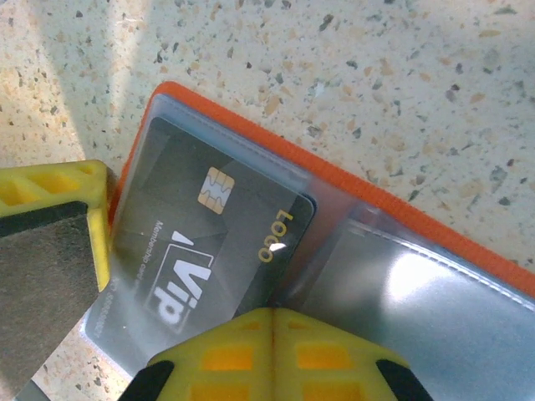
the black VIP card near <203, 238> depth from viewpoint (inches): 3.8
